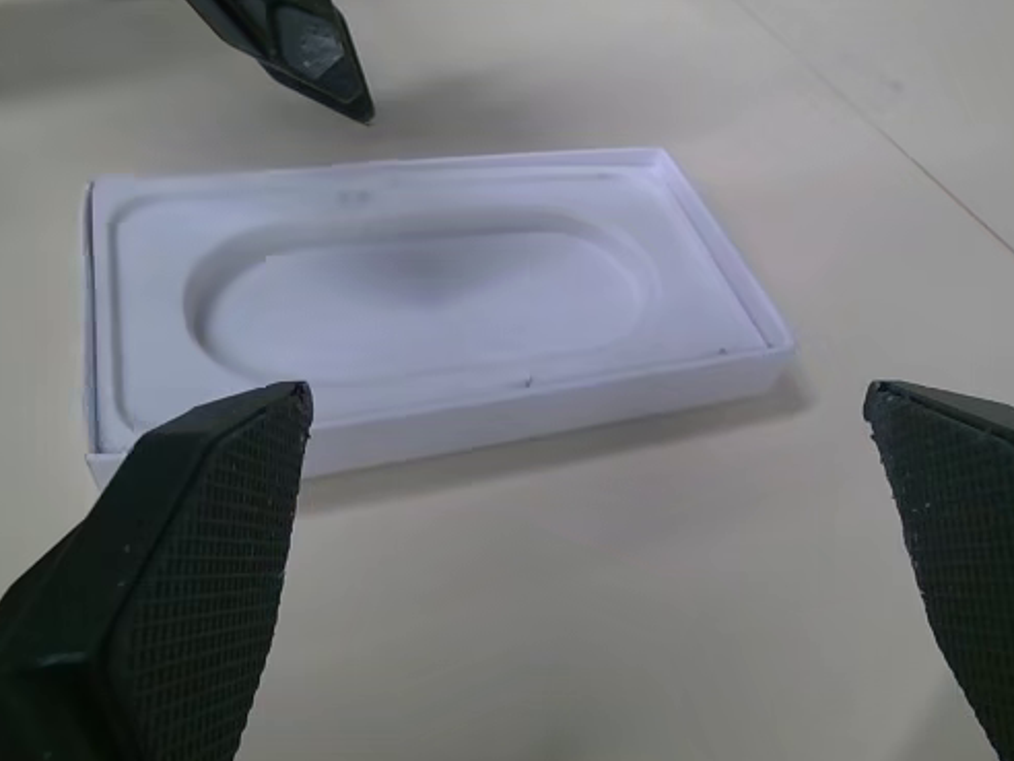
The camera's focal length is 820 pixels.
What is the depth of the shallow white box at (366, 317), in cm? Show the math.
True size ≈ 17.9 cm
Edge pixels: (86, 333), (765, 296)
Apparent size = √((765 - 86)² + (333 - 296)²) = 680 px
Depth = focal length · true size / apparent size = 820 · 17.9 / 680 = 21.6 cm
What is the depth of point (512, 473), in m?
0.19
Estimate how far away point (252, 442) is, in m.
0.08
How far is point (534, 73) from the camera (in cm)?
30.9
